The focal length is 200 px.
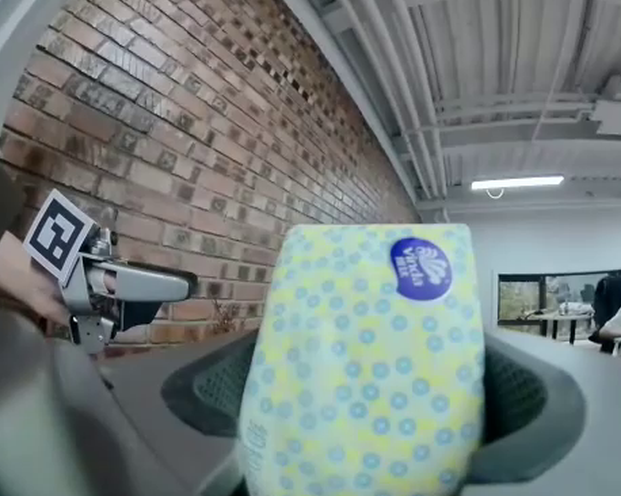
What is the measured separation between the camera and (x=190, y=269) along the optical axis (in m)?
0.555

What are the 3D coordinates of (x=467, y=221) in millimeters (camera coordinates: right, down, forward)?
(2826, -456, 2997)

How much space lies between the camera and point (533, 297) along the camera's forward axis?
6.871 ft

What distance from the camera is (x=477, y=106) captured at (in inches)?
50.79

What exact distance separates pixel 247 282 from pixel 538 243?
413.9 centimetres

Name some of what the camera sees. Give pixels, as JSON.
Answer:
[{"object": "pack", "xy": [365, 374]}]

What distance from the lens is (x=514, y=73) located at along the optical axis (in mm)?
836

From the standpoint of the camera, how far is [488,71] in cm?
96.7

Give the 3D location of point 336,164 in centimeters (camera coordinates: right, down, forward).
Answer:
(14.1, -48.6, 112.6)

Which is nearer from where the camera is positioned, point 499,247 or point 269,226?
point 269,226

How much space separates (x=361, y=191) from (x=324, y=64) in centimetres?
88.1

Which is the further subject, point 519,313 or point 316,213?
point 519,313

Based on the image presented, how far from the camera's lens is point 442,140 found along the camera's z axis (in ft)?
6.133

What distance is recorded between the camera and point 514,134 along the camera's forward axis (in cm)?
126.9

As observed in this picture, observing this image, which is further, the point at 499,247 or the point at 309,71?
the point at 499,247

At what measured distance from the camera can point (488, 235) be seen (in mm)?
2705

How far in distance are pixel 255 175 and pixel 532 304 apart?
4.205 meters

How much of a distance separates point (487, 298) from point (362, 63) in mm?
3818
